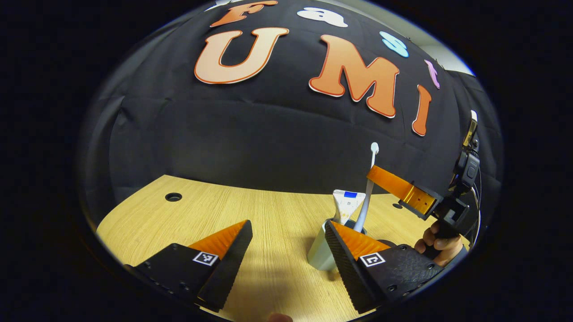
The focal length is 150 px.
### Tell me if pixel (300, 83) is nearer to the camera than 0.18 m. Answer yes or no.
no

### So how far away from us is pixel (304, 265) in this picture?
Looks like 0.224 m.

